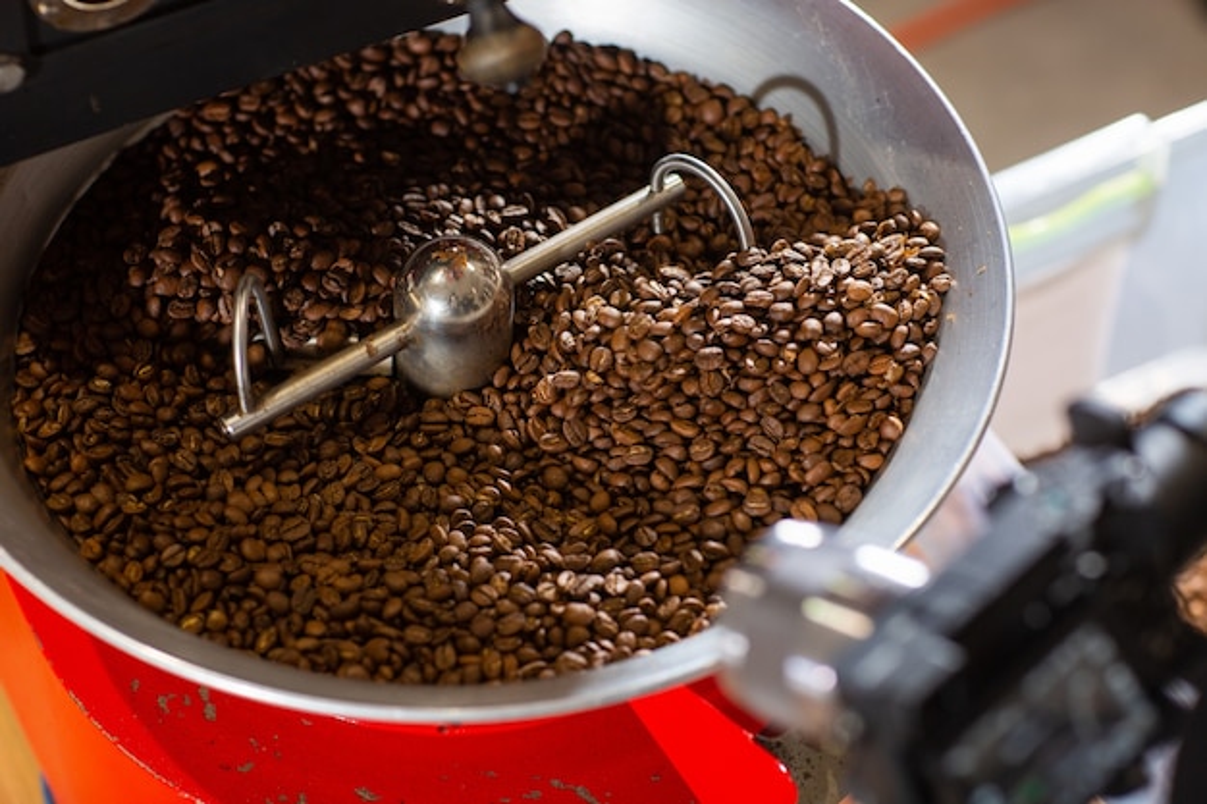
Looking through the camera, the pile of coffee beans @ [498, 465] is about 32 inches away.
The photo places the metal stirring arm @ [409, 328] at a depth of 31 inches.
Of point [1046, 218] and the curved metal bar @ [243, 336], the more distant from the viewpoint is point [1046, 218].
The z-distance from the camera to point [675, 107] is 36 inches.
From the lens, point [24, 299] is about 33 inches away.
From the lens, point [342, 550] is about 31 inches away.
